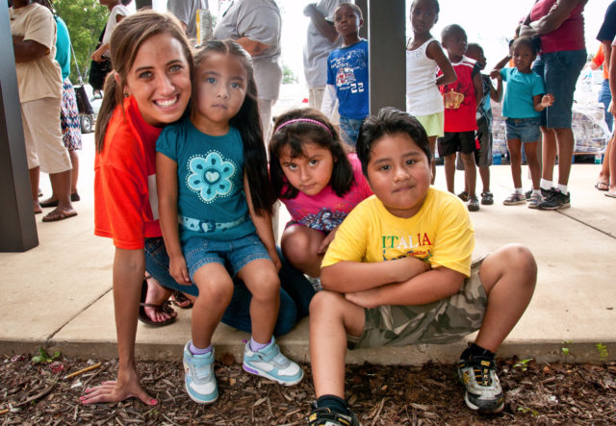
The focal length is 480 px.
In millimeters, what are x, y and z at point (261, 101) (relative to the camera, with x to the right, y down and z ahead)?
(-372, -889, 3822)

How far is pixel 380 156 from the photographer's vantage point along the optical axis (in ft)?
5.67

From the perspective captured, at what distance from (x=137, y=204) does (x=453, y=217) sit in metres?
1.17

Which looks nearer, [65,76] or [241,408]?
[241,408]

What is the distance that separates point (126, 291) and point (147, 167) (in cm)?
50

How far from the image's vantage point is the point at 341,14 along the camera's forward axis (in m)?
4.14

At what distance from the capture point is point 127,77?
1836 millimetres

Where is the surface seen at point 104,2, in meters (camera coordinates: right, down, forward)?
(-1.68, -1.74, 3.97)

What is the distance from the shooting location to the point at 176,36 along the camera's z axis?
1.89 meters

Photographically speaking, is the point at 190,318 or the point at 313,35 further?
the point at 313,35

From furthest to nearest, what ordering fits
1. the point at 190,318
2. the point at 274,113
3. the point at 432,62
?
the point at 274,113, the point at 432,62, the point at 190,318

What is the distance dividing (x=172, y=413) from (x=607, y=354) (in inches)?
66.7

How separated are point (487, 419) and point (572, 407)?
0.31 metres

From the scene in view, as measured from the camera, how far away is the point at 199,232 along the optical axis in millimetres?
1965

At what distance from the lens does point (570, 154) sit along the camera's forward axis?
13.8ft

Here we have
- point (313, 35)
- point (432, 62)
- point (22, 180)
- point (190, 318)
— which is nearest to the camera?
point (190, 318)

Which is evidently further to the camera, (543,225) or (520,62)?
(520,62)

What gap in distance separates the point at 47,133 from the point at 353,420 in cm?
391

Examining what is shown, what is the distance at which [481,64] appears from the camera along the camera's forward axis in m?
5.60

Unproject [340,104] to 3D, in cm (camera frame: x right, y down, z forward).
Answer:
(29, -98, 434)

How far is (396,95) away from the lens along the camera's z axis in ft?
9.42

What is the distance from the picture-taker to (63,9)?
3148 centimetres

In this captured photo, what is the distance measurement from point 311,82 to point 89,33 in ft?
106
